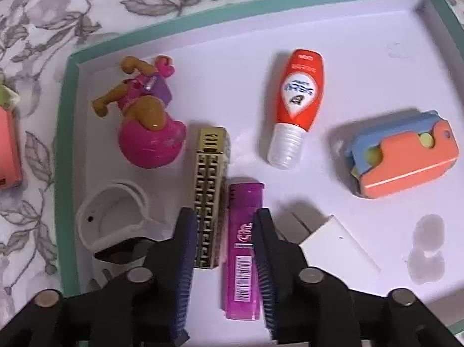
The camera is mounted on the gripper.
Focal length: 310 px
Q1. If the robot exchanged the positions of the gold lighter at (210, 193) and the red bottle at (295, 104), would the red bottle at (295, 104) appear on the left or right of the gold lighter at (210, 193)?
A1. left

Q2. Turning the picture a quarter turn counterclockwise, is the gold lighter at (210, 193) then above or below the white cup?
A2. above

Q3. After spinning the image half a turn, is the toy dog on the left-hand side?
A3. no

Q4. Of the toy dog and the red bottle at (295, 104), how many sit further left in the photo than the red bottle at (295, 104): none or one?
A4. one

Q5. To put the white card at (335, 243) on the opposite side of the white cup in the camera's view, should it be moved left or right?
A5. left

